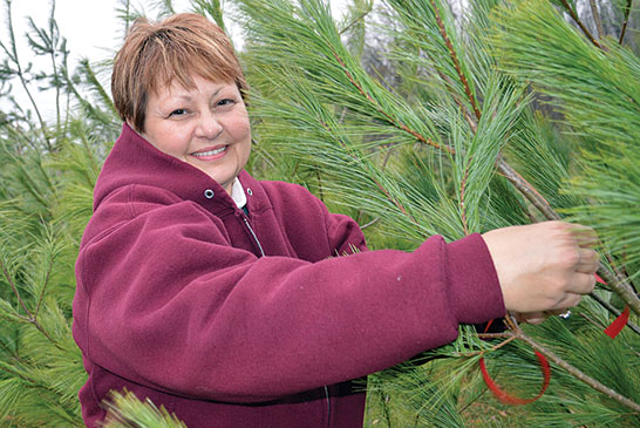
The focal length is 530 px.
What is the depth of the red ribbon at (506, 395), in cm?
63.8
